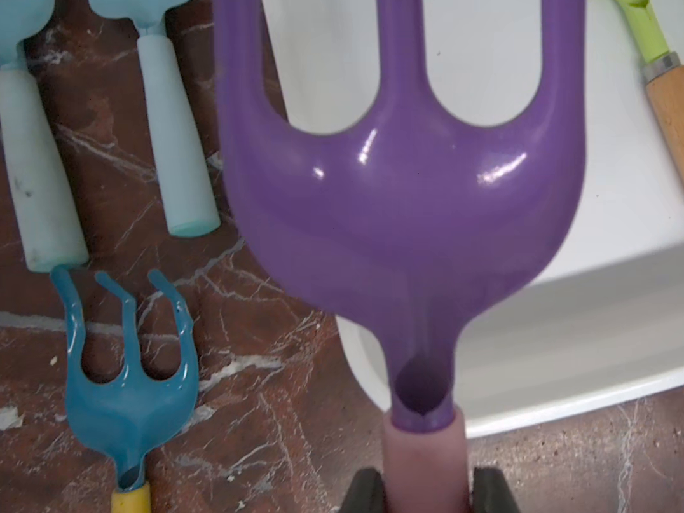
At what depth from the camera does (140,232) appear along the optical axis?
0.899 feet

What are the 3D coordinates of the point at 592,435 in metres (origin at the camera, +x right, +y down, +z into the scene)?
(0.150, 0.101, 0.233)

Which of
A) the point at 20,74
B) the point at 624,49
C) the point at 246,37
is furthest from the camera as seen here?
the point at 20,74

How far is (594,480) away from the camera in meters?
0.232

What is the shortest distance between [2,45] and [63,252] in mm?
115

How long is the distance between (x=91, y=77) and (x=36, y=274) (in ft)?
0.359

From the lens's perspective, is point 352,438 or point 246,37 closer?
point 246,37

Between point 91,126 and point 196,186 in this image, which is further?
point 91,126

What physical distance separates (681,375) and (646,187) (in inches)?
4.58

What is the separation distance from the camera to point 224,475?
0.869 ft

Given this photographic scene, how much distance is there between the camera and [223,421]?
0.265 metres

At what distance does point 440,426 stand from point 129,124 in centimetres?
26.1

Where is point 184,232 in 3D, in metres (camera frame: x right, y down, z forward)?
(-0.081, -0.012, 0.252)

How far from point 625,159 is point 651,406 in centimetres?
14.2

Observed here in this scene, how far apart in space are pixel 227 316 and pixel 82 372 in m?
0.081

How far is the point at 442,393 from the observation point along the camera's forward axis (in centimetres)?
7.9

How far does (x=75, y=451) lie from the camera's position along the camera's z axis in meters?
0.277

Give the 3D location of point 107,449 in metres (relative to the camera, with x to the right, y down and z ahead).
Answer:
(-0.121, 0.097, 0.264)

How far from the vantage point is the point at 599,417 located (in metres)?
0.232

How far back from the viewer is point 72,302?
266mm

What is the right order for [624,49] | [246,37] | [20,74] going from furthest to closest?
[20,74]
[624,49]
[246,37]

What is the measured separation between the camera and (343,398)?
25.5 cm
